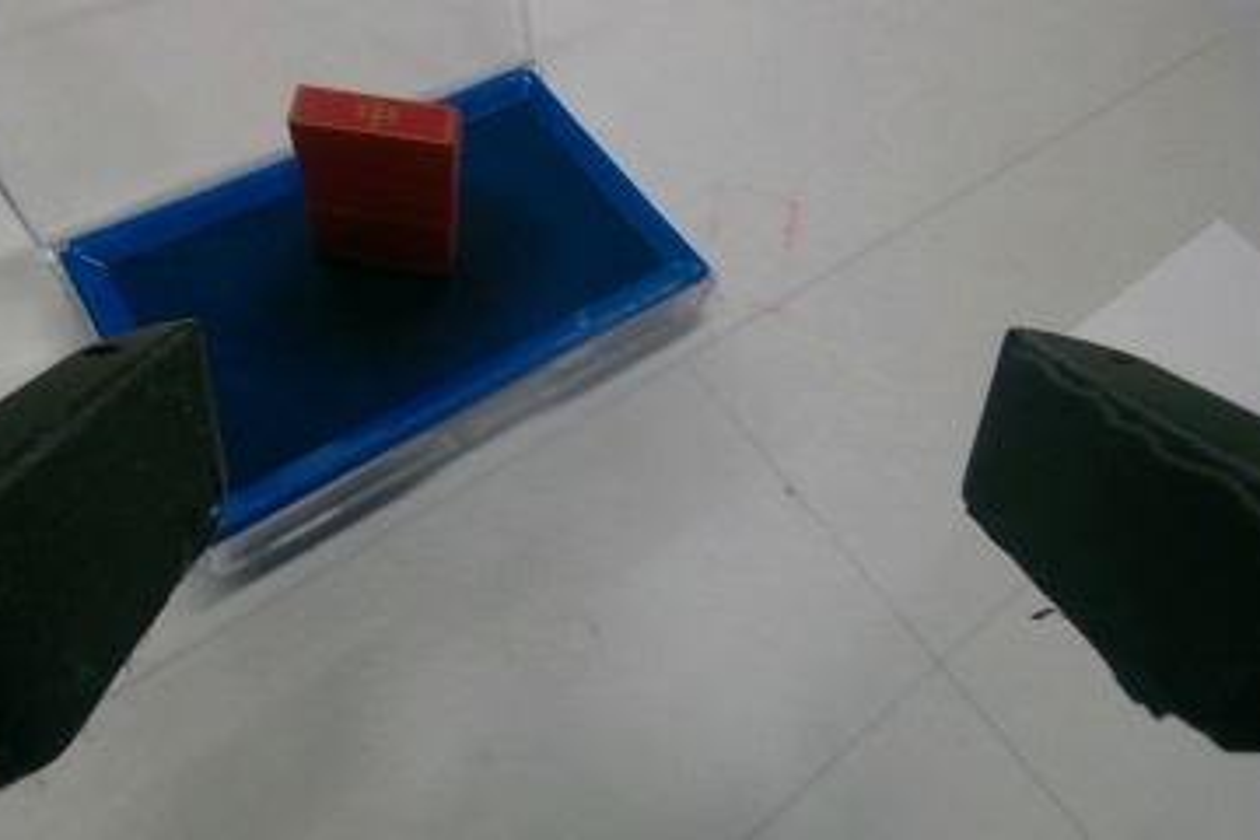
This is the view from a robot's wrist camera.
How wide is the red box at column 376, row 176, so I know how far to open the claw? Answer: roughly 3 centimetres
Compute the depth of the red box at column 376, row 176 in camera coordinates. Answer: Roughly 16 centimetres.
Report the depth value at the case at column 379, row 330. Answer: It's about 17 centimetres away.
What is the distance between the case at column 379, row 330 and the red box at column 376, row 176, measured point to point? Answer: Roughly 4 centimetres.
